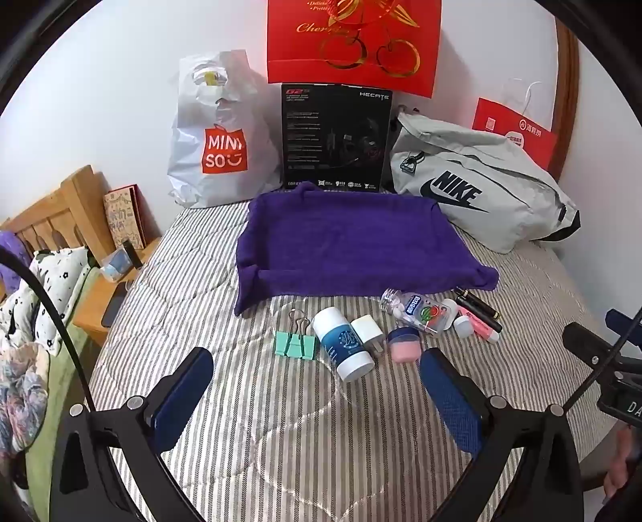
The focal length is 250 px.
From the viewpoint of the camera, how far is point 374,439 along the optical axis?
7.59 inches

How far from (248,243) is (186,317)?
0.13 m

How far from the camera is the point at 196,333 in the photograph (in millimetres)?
274

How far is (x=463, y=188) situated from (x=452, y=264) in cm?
15.8

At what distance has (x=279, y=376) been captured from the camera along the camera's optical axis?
0.24 m

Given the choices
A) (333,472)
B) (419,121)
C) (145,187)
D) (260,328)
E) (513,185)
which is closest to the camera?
(333,472)

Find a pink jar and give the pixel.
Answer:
(404, 344)

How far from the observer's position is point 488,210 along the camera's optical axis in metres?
0.36

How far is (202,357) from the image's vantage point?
9.3 cm

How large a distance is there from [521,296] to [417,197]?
10.69 inches

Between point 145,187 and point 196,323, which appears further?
point 145,187

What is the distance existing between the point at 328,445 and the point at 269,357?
0.11 meters

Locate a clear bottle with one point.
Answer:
(413,311)

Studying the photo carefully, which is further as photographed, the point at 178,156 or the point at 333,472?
the point at 178,156

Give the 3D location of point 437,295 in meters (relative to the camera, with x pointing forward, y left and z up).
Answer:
(0.316, -0.167, -0.024)

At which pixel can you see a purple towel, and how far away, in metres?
(353, 249), 0.373 metres

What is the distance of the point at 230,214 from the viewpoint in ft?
1.49

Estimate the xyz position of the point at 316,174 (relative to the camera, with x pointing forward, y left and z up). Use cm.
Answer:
(49.2, 0.2, 22.0)

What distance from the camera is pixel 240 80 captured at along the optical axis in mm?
292

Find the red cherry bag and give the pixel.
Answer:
[353, 44]

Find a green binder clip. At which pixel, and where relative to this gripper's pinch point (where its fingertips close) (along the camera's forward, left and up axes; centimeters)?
(294,342), offset (12.4, 2.4, -3.3)

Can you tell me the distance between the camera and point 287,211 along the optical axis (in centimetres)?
43.1

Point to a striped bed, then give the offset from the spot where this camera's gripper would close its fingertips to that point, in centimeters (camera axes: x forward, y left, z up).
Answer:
(281, 422), offset (7.5, 3.4, -10.2)
